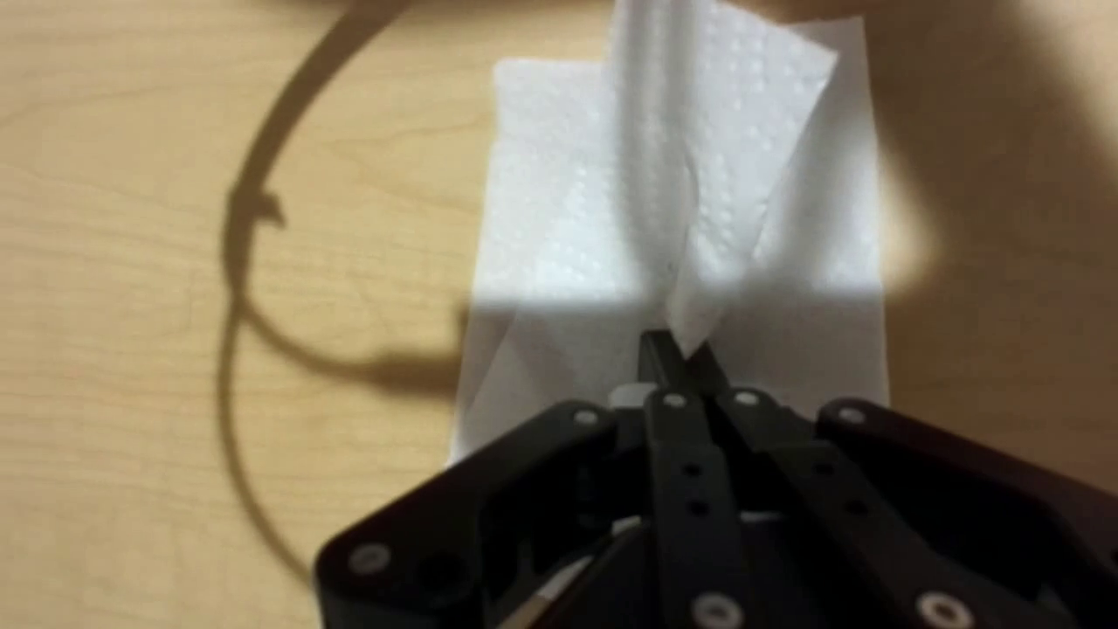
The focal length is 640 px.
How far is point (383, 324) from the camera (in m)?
0.195
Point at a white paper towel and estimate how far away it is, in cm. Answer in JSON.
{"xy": [642, 149], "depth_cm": 17.6}
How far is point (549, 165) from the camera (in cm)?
18.2
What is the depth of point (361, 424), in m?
0.200
